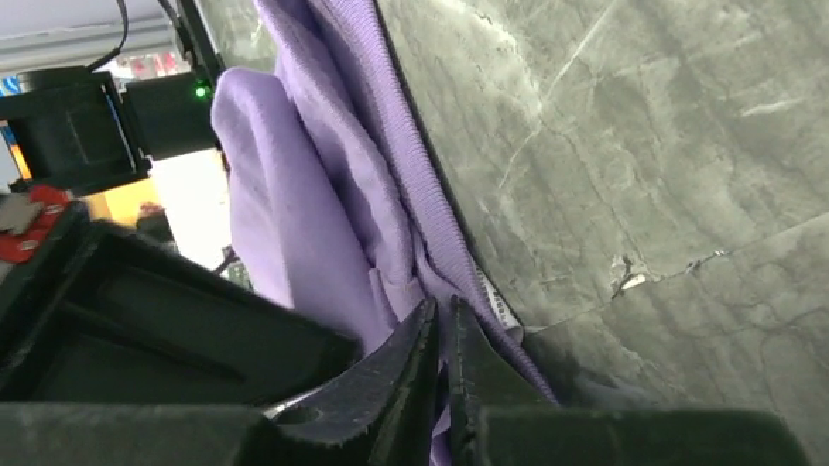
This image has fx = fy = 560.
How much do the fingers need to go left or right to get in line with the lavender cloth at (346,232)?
left by 3.1cm

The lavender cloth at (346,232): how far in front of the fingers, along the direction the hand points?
3.0cm

